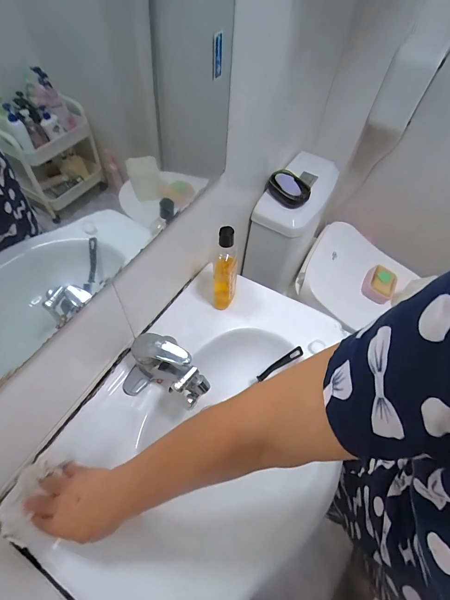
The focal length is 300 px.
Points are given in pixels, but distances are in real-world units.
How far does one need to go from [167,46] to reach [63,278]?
970 millimetres

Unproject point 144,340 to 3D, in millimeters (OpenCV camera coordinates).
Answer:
(-133, 67, 499)

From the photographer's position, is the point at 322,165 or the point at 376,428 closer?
the point at 376,428

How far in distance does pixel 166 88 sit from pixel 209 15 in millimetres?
579

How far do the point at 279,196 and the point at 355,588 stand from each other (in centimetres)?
116.1

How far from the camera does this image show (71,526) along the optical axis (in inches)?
14.24

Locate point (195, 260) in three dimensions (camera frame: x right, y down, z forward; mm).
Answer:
(-68, -91, 699)

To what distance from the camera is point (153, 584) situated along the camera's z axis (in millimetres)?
396

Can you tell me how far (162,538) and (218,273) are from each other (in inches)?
16.89

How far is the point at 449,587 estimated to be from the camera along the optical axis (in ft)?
0.657

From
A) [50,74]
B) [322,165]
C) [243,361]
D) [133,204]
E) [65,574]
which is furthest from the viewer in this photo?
[50,74]

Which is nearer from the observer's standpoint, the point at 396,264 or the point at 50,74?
the point at 396,264

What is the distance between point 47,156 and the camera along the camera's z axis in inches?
61.63

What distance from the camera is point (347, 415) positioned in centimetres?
20.4

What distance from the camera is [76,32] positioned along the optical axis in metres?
1.438

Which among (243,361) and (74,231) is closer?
(243,361)

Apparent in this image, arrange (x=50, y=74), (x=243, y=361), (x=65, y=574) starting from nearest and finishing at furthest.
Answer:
(x=65, y=574), (x=243, y=361), (x=50, y=74)

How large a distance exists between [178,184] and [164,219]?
0.689 metres

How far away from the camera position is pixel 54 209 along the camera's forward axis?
5.785 ft

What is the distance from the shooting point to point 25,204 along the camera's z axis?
2.455 ft

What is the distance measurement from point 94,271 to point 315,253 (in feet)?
2.155

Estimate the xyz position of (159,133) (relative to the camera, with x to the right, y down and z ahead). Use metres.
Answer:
(-0.373, -0.951, 1.726)

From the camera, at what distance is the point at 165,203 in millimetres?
551
